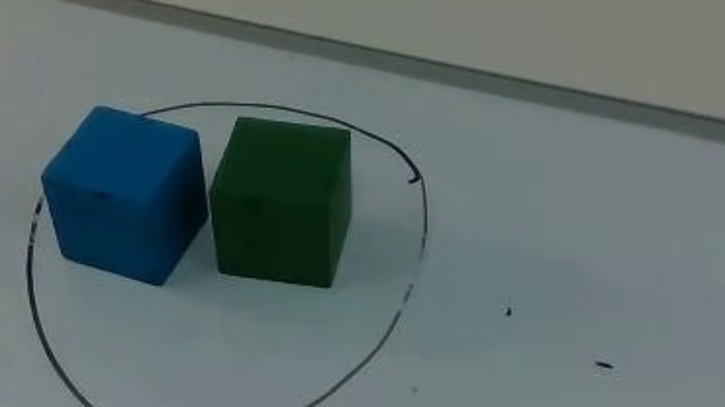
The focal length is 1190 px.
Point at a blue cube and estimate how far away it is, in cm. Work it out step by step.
Position in the image: (126, 192)
Opposite edges: (103, 269), (148, 119)
Size in pixels = √((148 - 103)² + (269 - 119)²) = 157 px
Actual size ≈ 6.7 cm
Distance = focal length × actual size / size in pixels = 1190 × 6.7 / 157 = 50.8 cm
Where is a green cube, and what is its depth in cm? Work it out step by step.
Position in the image: (285, 196)
Opposite edges: (269, 281), (292, 122)
Size in pixels = √((292 - 269)² + (281 - 122)²) = 161 px
Actual size ≈ 6.7 cm
Distance = focal length × actual size / size in pixels = 1190 × 6.7 / 161 = 49.5 cm
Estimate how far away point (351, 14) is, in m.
0.65
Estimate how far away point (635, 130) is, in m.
0.58
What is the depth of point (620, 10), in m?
0.65
